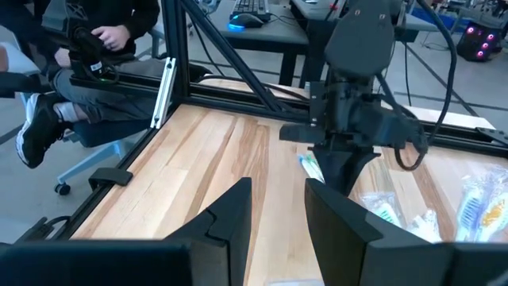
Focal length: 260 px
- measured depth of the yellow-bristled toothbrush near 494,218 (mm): 191
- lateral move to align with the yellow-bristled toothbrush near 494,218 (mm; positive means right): 169
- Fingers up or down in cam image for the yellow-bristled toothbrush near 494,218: down
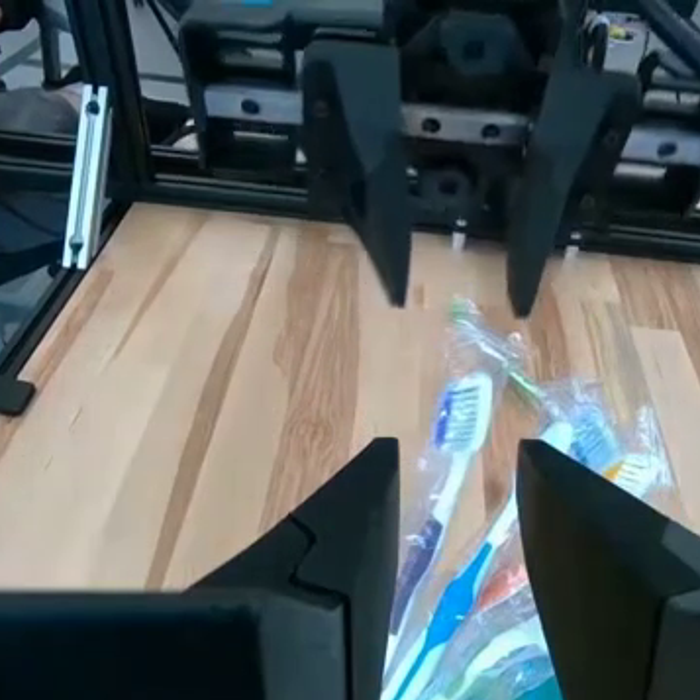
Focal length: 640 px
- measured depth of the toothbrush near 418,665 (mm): 308
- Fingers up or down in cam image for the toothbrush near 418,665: down
